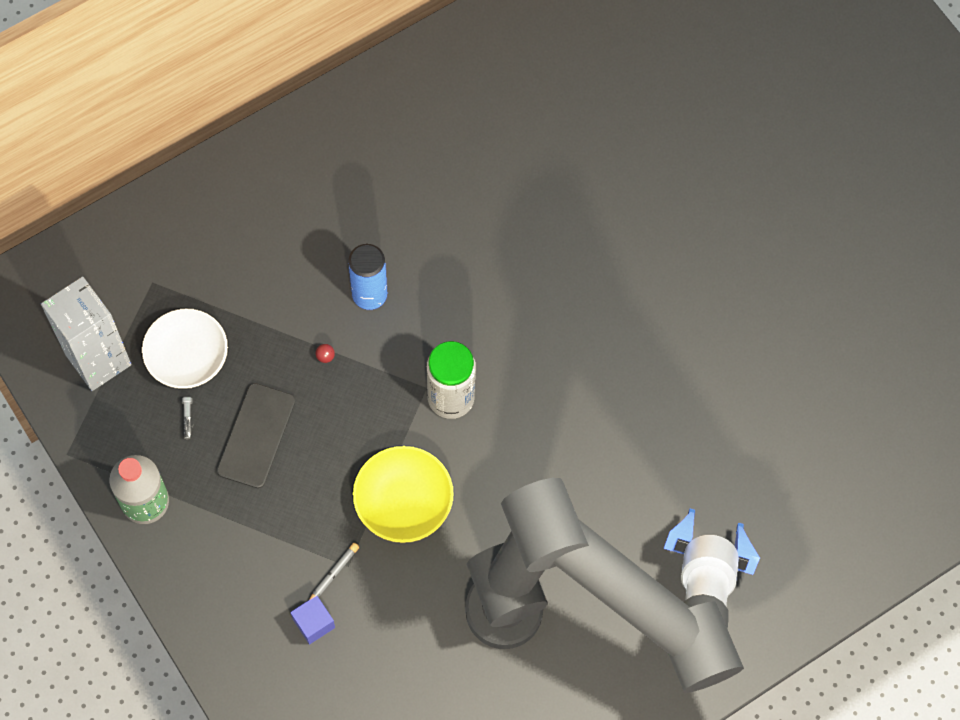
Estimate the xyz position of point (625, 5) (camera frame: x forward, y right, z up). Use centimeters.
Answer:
(331.2, 23.3, 56.7)

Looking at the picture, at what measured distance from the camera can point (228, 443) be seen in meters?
3.03

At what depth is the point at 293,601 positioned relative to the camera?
296.1cm

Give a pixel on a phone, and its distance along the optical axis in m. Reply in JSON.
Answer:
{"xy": [256, 435], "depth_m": 3.039}

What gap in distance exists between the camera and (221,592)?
2964mm

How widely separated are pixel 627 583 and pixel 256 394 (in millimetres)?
729

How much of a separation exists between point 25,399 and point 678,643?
106.3 cm

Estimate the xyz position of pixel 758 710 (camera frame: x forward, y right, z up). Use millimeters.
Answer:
(3776, 508, -639)

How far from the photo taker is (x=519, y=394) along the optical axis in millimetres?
3077

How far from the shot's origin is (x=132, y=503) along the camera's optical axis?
2.90m

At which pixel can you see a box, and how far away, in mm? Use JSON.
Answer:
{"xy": [86, 333], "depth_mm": 2892}

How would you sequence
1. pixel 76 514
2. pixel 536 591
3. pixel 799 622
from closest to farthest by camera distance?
pixel 536 591 → pixel 799 622 → pixel 76 514

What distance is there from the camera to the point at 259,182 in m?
3.19

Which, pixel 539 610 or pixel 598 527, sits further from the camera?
pixel 598 527

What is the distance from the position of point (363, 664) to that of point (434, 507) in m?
0.25

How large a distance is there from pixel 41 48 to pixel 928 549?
144.1 cm

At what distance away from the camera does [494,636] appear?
291.2 cm

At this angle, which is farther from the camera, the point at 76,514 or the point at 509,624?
the point at 76,514

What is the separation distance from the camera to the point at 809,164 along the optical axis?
126.68 inches
